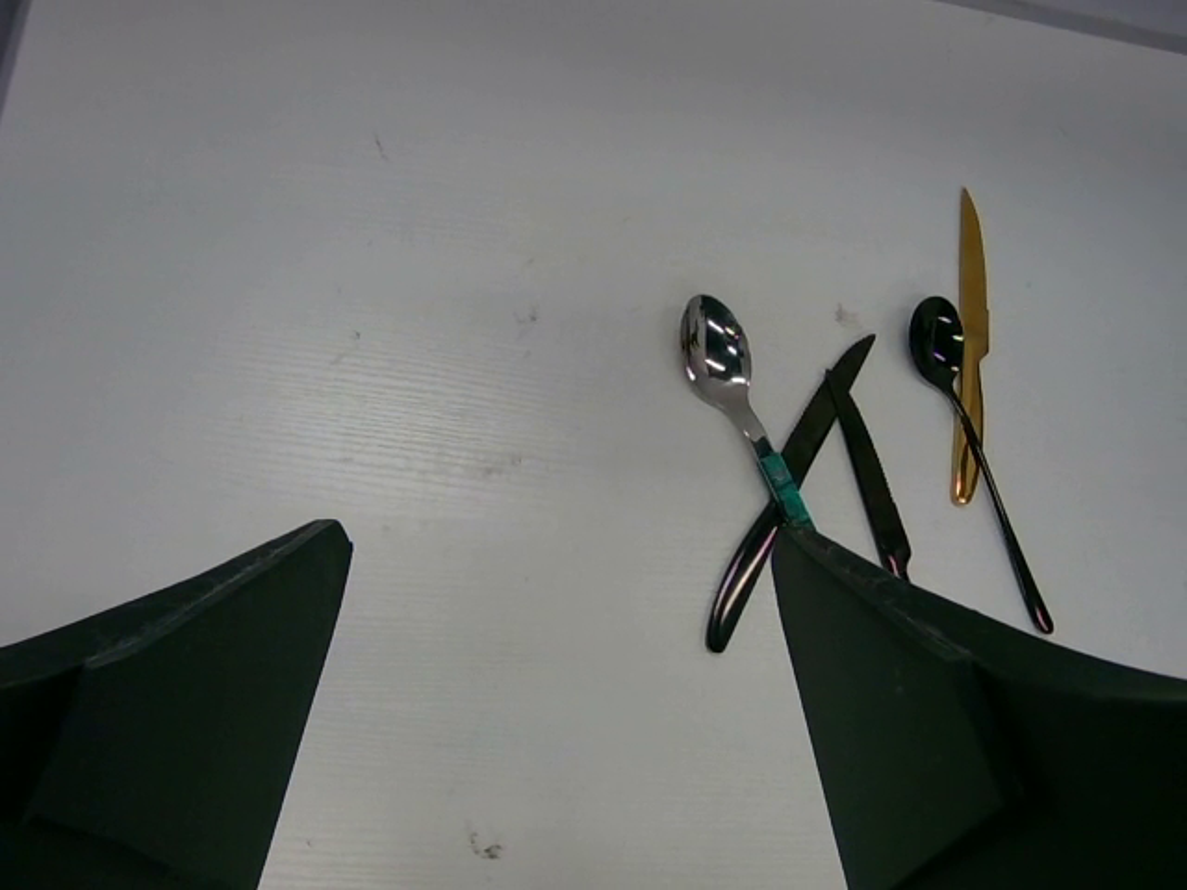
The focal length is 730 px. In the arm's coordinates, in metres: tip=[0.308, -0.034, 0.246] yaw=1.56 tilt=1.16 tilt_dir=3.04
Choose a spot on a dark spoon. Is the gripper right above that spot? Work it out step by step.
Dark spoon: pixel (939, 334)
Going straight down, the gripper lands at: (485, 605)
Offset right in the image ≈ 0.258 m
Offset up in the image ≈ 0.161 m
Image right, in the arm's axes = (cos(yaw), sin(yaw)) = (cos(1.56), sin(1.56)) = (0.011, 1.000)
Image up, in the arm's axes = (-sin(yaw), cos(yaw)) = (-1.000, 0.011)
Move = offset right × image right + offset up × image up = 0.258 × (0.011, 1.000) + 0.161 × (-1.000, 0.011) = (-0.158, 0.260) m
Goal = tip + move = (0.308, -0.034) + (-0.158, 0.260) = (0.150, 0.226) m
Length of the move = √((-0.158)² + 0.260²) = 0.304 m
Lined up (within 0.02 m)? 0.304 ≥ 0.02, so no
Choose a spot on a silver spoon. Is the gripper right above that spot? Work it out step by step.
Silver spoon: pixel (714, 347)
Going straight down, the gripper lands at: (485, 605)
Offset right in the image ≈ 0.117 m
Offset up in the image ≈ 0.139 m
Image right, in the arm's axes = (cos(yaw), sin(yaw)) = (cos(1.56), sin(1.56)) = (0.011, 1.000)
Image up, in the arm's axes = (-sin(yaw), cos(yaw)) = (-1.000, 0.011)
Move = offset right × image right + offset up × image up = 0.117 × (0.011, 1.000) + 0.139 × (-1.000, 0.011) = (-0.138, 0.119) m
Goal = tip + move = (0.308, -0.034) + (-0.138, 0.119) = (0.170, 0.085) m
Length of the move = √((-0.138)² + 0.119²) = 0.182 m
Lined up (within 0.02 m)? 0.182 ≥ 0.02, so no
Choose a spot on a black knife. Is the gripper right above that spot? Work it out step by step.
Black knife: pixel (816, 431)
Going straight down, the gripper lands at: (485, 605)
Offset right in the image ≈ 0.184 m
Offset up in the image ≈ 0.102 m
Image right, in the arm's axes = (cos(yaw), sin(yaw)) = (cos(1.56), sin(1.56)) = (0.011, 1.000)
Image up, in the arm's axes = (-sin(yaw), cos(yaw)) = (-1.000, 0.011)
Move = offset right × image right + offset up × image up = 0.184 × (0.011, 1.000) + 0.102 × (-1.000, 0.011) = (-0.100, 0.185) m
Goal = tip + move = (0.308, -0.034) + (-0.100, 0.185) = (0.208, 0.151) m
Length of the move = √((-0.100)² + 0.185²) = 0.210 m
Lined up (within 0.02 m)? 0.210 ≥ 0.02, so no
